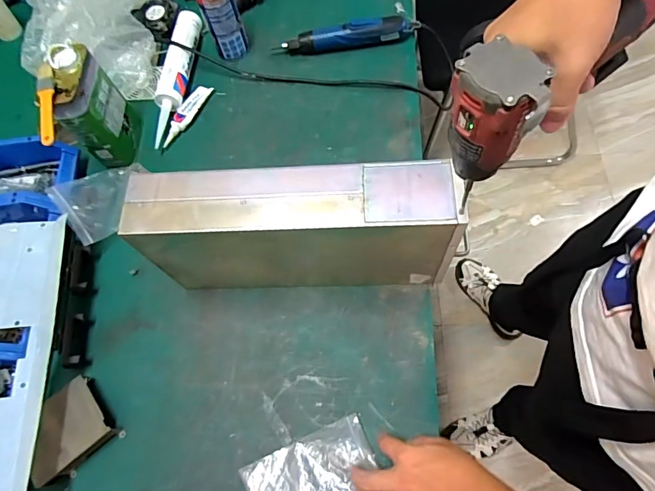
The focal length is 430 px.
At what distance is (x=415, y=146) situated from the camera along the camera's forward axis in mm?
773

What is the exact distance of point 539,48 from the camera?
0.305m

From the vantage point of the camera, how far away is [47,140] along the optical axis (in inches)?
23.77

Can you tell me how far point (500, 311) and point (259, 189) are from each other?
2.904 ft

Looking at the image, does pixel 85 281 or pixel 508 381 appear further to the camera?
pixel 508 381

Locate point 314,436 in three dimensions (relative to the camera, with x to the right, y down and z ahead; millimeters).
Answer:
(-18, 256, 584)

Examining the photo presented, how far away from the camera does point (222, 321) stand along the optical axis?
66.8 cm

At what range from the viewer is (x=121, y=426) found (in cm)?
61.0

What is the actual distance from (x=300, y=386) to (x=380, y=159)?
0.408m

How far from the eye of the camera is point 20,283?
64.1 centimetres

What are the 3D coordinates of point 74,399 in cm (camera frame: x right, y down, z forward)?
(-34.7, 21.1, 59.6)

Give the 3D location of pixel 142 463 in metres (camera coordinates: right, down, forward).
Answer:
(-0.251, 0.295, 0.590)

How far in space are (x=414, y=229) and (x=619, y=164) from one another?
1.412 meters

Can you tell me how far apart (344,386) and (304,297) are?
14.4 cm

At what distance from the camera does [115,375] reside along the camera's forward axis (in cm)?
64.2

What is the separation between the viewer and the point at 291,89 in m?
0.832

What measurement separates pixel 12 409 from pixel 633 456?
2.363 ft

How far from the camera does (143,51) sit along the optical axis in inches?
33.61

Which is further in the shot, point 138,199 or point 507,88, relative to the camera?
point 138,199

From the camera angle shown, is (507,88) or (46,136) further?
(46,136)

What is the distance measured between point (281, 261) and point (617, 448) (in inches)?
16.38

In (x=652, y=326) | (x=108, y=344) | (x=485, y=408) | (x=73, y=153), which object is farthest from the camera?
(x=485, y=408)

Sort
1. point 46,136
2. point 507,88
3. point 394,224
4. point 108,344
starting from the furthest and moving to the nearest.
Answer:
1. point 108,344
2. point 46,136
3. point 394,224
4. point 507,88
